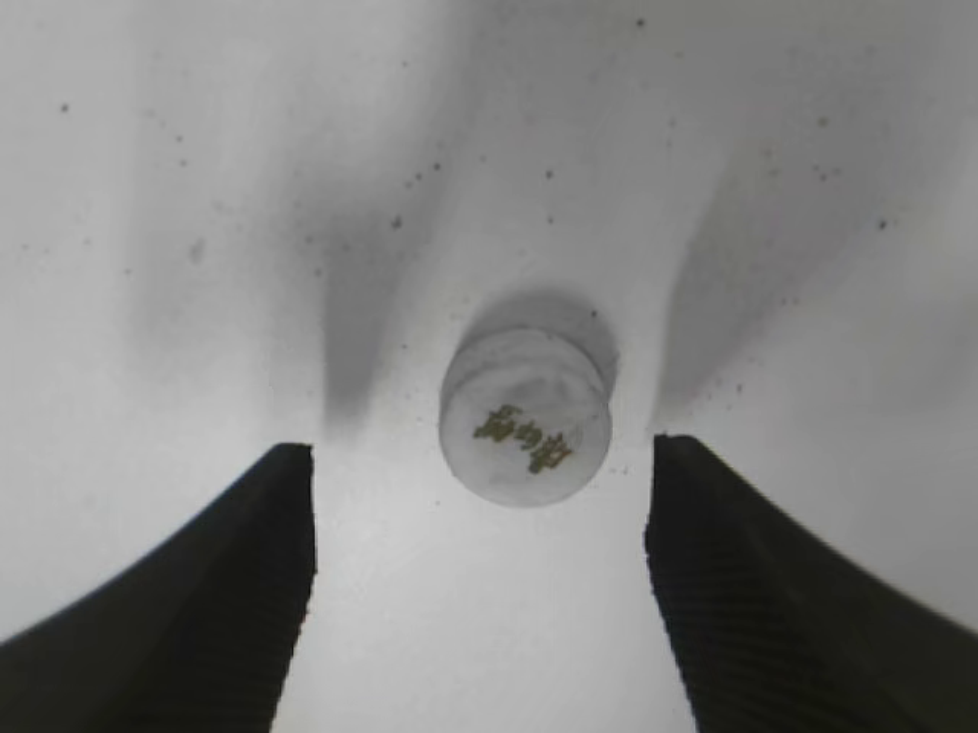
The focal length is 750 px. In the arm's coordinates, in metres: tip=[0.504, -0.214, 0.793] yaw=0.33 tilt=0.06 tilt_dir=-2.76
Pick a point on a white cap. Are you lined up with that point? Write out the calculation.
White cap: pixel (527, 414)
Spot straight below the gripper: (487, 467)
Gap right in the picture ≈ 0.006 m
Gap up in the picture ≈ 0.009 m
Picture right, in the arm's axes = (cos(yaw), sin(yaw)) = (cos(0.33), sin(0.33)) = (0.946, 0.324)
Picture up, in the arm's axes = (-sin(yaw), cos(yaw)) = (-0.324, 0.946)
Move = gap right · picture right + gap up · picture up = 0.006 · (0.946, 0.324) + 0.009 · (-0.324, 0.946) = (0.003, 0.010) m
Goal = tip + move = (0.504, -0.214) + (0.003, 0.010) = (0.507, -0.204) m
Distance to move = √(0.003² + 0.010²) = 0.010 m
Lined up (within 0.02 m)? 0.010 < 0.02, so yes
